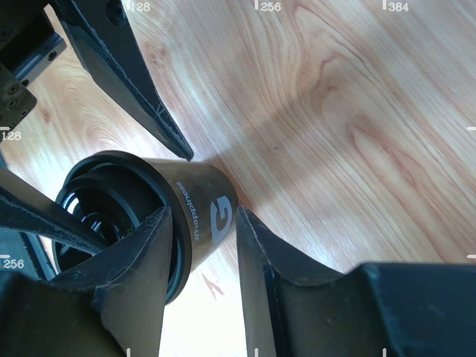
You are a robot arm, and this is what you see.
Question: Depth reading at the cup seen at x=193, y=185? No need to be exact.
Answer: about 18 centimeters

